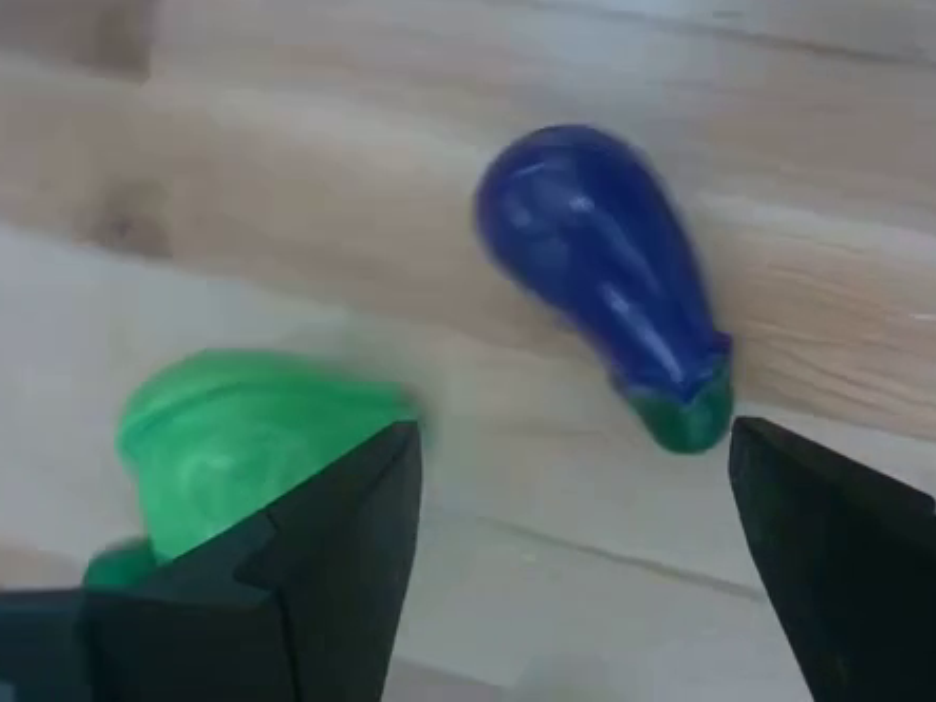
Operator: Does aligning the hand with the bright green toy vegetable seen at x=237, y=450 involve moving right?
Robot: No.
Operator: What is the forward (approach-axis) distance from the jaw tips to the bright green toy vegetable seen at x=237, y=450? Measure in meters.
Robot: Roughly 0.017 m ahead of the tips.
